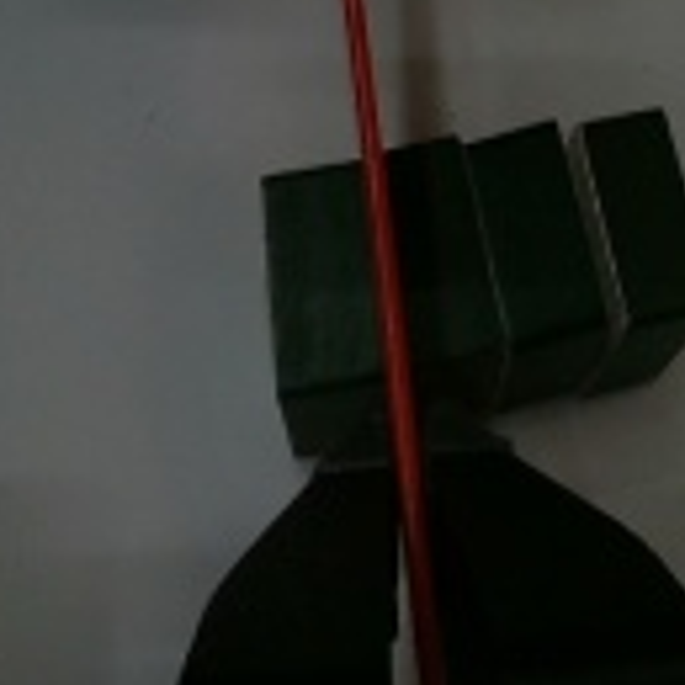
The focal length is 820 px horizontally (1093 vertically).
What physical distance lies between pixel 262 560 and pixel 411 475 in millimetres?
33

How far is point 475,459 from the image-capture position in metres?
0.111

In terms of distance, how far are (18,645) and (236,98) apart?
0.335 feet

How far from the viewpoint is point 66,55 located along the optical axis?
201 mm

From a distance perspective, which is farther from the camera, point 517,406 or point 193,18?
point 193,18

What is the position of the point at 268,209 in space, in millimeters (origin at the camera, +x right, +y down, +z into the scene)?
(-14, -19, 156)

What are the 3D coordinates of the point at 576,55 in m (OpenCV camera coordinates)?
(0.059, -0.054, 0.203)

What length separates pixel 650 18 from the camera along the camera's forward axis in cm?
20.6

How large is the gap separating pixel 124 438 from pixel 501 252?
0.084 meters

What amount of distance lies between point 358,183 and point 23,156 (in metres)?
0.086

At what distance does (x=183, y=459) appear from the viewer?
17.5cm

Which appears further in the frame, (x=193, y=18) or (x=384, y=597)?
(x=193, y=18)

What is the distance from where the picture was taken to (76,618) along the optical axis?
0.548 ft

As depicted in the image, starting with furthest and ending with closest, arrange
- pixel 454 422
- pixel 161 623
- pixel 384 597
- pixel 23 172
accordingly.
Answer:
pixel 23 172
pixel 161 623
pixel 454 422
pixel 384 597

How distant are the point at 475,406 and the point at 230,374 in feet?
0.174

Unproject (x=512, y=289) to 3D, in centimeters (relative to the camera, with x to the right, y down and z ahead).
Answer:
(3.2, -0.7, 15.1)

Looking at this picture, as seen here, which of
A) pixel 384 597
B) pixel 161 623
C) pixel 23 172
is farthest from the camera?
pixel 23 172

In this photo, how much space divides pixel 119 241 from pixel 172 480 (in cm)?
4.4

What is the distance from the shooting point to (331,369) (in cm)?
14.8

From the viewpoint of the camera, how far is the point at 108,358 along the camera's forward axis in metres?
0.181

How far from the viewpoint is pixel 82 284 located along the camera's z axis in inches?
7.31

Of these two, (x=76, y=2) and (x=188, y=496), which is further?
(x=76, y=2)

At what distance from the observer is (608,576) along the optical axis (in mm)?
84
